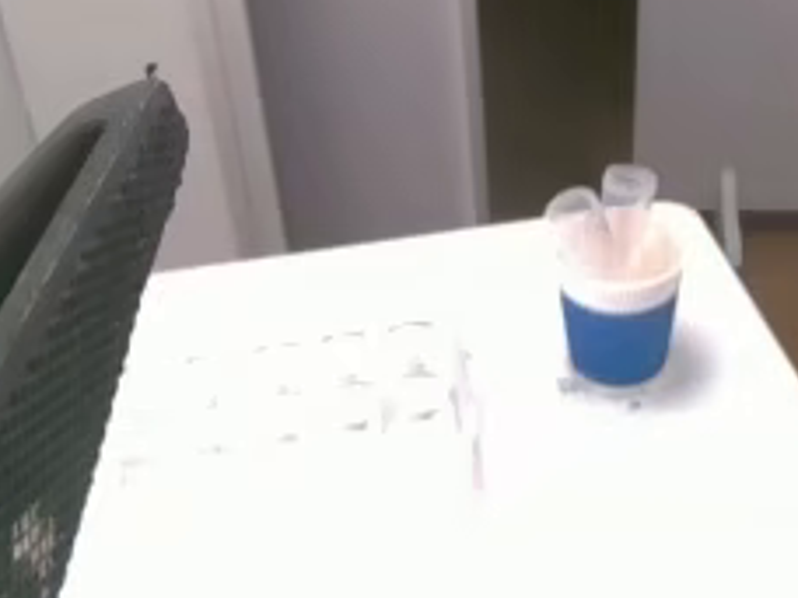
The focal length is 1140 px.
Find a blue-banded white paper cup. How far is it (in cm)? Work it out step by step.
Pixel: (617, 302)
Edge pixels: (561, 299), (673, 299)
Size in the image = 673 - 561 = 112 px
Physical size ≈ 6.2 cm
Distance = focal length · physical size / size in the image = 1140 · 6.2 / 112 = 63.1 cm
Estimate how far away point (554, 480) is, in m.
0.619
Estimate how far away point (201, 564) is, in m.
0.579
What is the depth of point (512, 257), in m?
0.791
